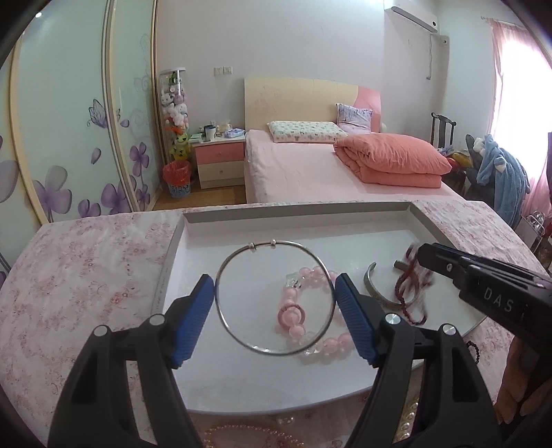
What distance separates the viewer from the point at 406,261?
0.225 m

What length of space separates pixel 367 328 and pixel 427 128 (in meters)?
3.342

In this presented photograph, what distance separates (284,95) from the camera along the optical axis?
178.3cm

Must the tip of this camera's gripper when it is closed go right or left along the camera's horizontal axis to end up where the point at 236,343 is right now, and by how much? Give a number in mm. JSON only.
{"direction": "left", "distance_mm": 31}

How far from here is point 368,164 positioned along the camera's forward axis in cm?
105.2

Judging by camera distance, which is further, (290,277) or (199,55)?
(199,55)

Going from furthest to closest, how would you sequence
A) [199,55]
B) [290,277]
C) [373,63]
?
[373,63] > [199,55] > [290,277]

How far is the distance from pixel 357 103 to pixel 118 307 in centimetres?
245.4

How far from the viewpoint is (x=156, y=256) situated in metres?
0.226

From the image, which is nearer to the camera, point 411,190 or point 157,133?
point 411,190

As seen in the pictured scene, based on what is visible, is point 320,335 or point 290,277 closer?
point 320,335

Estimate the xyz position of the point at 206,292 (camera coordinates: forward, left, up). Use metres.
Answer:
(0.101, 0.035, -0.035)

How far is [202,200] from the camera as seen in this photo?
1776 millimetres

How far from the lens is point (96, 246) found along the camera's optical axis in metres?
0.229

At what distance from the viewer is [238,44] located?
1453 mm

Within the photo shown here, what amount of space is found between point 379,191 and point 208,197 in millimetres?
1388

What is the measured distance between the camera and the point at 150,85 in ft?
4.630

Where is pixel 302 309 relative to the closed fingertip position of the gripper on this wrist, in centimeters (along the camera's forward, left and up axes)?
(3.5, -2.3, -3.6)

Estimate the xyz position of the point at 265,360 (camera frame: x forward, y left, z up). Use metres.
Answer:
(0.139, 0.007, -0.105)

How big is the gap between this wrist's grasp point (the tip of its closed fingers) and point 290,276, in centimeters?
7.4

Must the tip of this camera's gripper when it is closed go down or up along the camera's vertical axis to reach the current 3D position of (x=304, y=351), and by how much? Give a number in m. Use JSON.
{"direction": "down", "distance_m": 0.065}

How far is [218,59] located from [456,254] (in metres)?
2.235

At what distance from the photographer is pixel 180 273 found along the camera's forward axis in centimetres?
20.4

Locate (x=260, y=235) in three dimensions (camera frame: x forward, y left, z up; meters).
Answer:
(0.255, 0.017, -0.012)

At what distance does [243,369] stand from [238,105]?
2161 millimetres

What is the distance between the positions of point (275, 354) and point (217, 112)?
2159 mm

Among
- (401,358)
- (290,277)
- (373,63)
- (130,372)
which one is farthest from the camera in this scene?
(373,63)
